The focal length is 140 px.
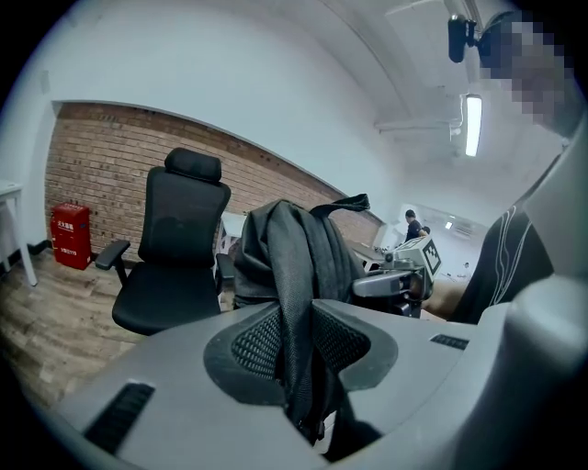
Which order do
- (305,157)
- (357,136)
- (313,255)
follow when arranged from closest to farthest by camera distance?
(313,255)
(305,157)
(357,136)

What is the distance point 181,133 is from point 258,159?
0.714 meters

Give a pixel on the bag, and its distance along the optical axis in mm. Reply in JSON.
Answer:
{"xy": [295, 257], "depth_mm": 120}

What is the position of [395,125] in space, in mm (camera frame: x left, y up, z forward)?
(-1515, 1633, 1489)

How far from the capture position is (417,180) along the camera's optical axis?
248.1cm

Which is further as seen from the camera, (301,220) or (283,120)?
(283,120)

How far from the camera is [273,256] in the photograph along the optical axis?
0.382 ft

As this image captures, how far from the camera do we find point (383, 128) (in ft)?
5.547

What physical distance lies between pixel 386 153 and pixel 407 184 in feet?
4.019

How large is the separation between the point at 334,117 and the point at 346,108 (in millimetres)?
293

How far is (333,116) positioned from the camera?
4.273 feet

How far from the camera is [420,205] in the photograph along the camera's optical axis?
99.81 inches

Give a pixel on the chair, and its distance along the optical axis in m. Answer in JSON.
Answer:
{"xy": [175, 267], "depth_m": 0.708}

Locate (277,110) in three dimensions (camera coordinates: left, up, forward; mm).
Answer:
(159, 1114, 1005)

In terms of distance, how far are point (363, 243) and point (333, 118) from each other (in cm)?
251.3

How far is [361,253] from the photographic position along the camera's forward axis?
1788 mm

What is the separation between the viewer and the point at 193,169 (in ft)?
2.186

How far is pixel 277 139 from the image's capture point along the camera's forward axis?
1.118 metres

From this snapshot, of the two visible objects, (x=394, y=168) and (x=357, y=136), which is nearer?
(x=357, y=136)
